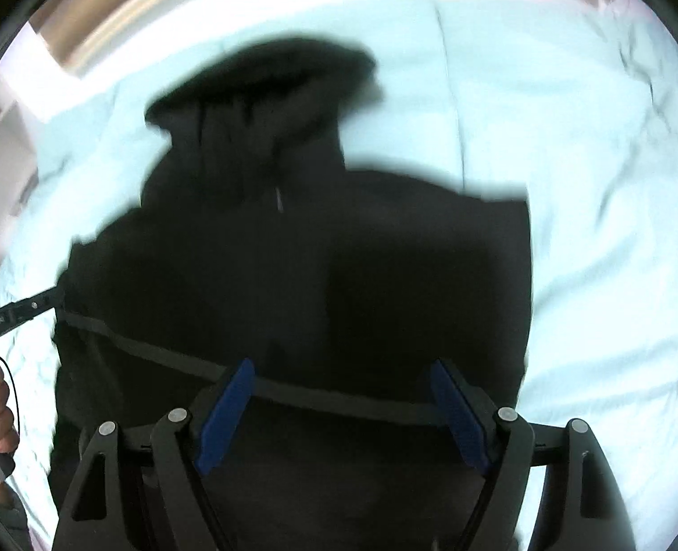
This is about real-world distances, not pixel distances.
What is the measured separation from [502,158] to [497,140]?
28mm

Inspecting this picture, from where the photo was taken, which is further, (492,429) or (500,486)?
(492,429)

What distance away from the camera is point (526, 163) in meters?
0.237

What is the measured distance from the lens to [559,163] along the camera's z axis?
0.224 meters

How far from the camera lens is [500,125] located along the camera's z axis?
254mm

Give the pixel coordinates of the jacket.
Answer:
[345, 265]

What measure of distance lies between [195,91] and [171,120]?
0.046 metres

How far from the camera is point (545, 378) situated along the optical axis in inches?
6.78

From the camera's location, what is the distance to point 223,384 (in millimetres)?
94

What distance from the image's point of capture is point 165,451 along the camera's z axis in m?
0.056

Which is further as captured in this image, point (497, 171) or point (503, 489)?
point (497, 171)

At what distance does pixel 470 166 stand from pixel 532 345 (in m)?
0.183

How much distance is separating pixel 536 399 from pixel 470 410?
0.171 metres

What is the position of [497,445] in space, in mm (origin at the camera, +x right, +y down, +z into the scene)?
(49, 52, 62)

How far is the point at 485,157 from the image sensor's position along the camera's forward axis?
0.245 meters

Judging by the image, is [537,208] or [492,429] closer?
[492,429]

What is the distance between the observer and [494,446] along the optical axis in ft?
0.203

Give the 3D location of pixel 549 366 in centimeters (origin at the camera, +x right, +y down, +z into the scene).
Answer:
(17.8, 7.6, 17.3)
